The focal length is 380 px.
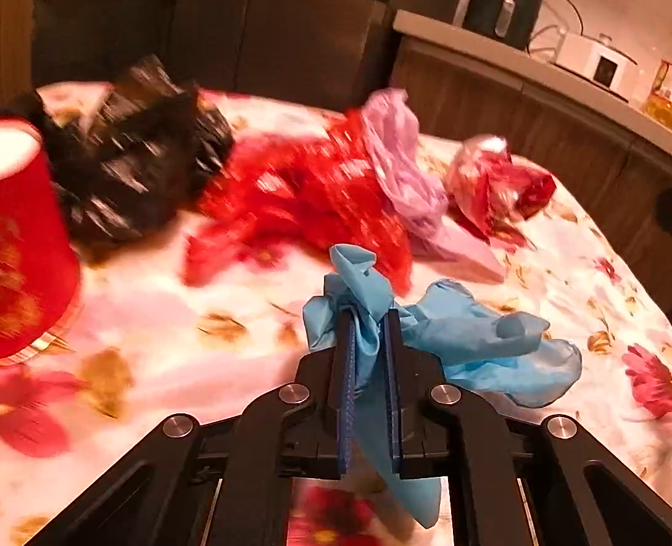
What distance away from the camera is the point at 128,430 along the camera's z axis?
11.4 centimetres

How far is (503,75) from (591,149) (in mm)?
273

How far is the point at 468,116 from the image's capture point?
80.5 cm

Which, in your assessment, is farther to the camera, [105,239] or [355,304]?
[105,239]

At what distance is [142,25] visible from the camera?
923mm

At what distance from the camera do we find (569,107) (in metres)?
0.67

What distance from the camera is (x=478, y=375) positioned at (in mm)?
112

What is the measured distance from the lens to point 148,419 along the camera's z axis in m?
0.12

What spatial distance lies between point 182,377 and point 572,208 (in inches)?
18.54

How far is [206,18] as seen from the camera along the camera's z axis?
863 mm

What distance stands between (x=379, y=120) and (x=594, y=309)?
0.733ft

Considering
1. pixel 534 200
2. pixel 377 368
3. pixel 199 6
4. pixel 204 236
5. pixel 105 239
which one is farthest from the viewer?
pixel 199 6

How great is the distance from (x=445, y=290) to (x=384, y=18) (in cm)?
82.2

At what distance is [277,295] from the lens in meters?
0.20

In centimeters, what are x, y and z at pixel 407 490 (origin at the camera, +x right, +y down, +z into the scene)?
(2.3, 7.8, 11.5)

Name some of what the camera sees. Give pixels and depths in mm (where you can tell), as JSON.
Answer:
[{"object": "purple bag", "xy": [406, 163], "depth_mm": 209}, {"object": "red plastic bag", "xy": [300, 202], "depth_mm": 207}, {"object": "blue glove", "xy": [472, 337], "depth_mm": 115}, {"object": "upturned red cup", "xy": [5, 239]}, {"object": "flowered worktop", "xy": [202, 330], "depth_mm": 169}]

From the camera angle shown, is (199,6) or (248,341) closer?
(248,341)

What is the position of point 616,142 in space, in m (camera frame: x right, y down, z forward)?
(0.640, -0.283, 0.646)
